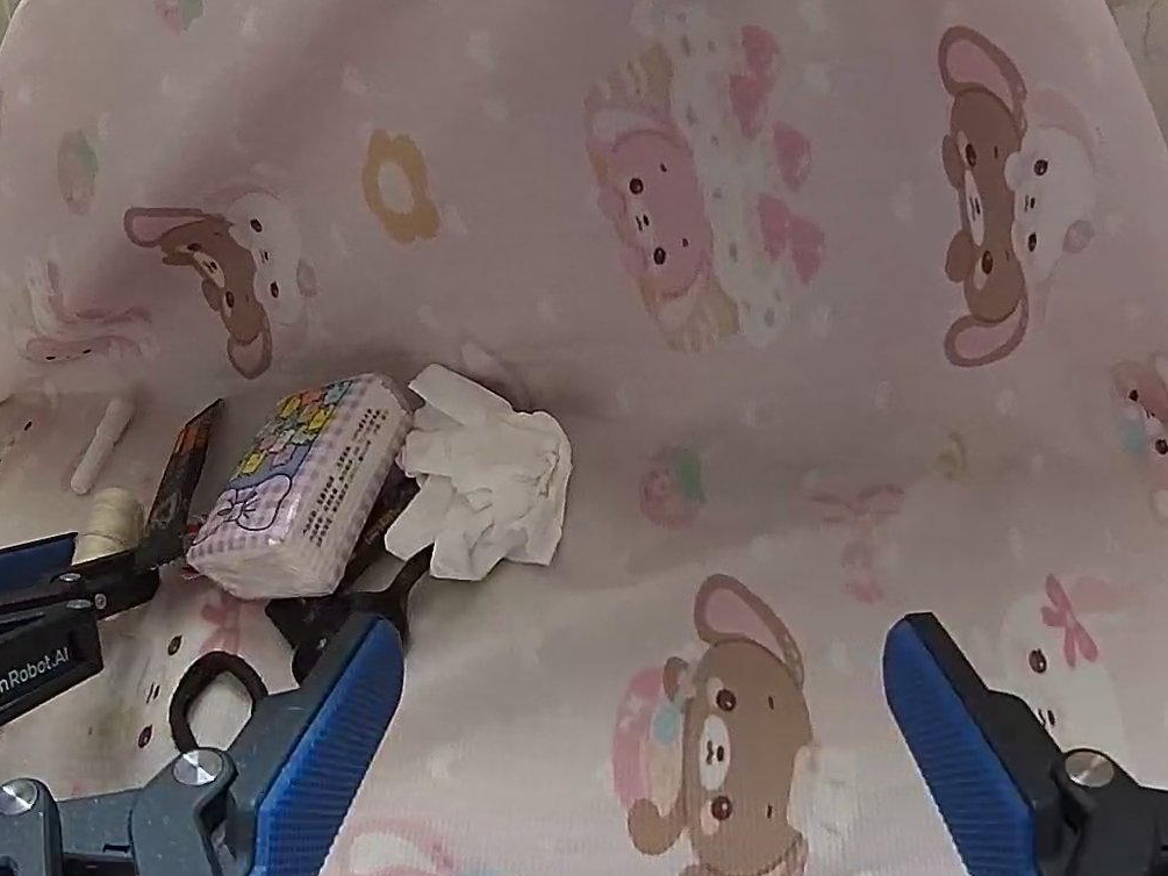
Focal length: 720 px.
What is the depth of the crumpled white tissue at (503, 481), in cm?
22.9
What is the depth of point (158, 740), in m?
0.163
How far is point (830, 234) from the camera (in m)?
0.178
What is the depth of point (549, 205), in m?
0.193
